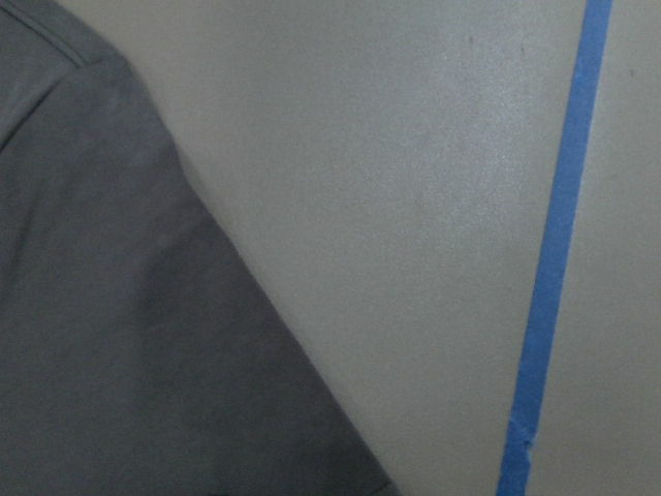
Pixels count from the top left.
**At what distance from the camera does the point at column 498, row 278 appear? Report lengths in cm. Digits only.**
17.6

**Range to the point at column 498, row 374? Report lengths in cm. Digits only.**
17.0

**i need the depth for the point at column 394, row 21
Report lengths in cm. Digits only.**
19.6

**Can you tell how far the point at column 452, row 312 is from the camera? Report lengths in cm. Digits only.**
17.4

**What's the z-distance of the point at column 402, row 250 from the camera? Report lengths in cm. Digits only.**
17.9

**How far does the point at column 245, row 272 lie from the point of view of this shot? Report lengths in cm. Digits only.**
17.8

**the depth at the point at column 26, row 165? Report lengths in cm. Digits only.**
18.6

